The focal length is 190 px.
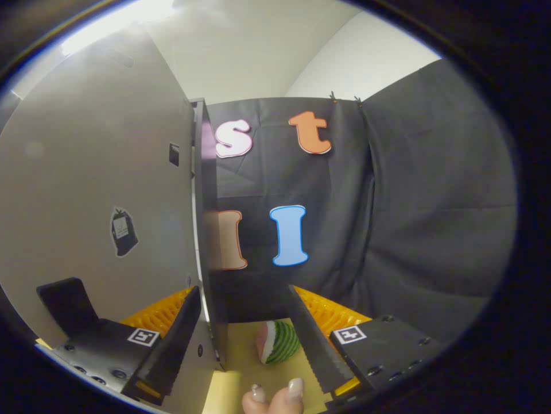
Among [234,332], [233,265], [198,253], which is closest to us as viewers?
[198,253]

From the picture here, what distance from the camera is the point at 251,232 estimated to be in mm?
800

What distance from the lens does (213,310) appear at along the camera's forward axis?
343 mm

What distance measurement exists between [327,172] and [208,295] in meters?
0.74

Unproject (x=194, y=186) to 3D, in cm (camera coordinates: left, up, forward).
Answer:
(15.9, 4.8, 34.9)

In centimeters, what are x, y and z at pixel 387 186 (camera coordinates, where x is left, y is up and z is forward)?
(-51.6, 11.0, 74.7)

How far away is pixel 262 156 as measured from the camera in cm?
81.4

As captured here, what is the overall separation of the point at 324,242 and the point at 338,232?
0.270 ft

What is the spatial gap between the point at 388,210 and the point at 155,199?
2.801 feet

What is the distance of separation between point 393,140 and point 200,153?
812 millimetres

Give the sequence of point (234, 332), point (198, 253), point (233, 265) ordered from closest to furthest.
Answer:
point (198, 253)
point (234, 332)
point (233, 265)

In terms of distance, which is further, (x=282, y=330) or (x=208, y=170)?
(x=282, y=330)

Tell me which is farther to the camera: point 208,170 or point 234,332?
point 234,332

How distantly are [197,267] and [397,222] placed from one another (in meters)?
0.77

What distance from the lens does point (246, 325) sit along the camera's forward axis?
633 mm

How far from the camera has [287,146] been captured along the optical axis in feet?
2.70

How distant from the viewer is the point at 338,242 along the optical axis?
0.81 m

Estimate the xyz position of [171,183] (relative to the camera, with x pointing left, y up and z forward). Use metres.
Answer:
(0.160, 0.043, 0.258)

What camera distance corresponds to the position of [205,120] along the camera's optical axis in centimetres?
39.6

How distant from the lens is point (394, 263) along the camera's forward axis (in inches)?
26.52

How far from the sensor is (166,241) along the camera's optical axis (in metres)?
0.22

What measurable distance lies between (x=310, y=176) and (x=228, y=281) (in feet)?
2.17
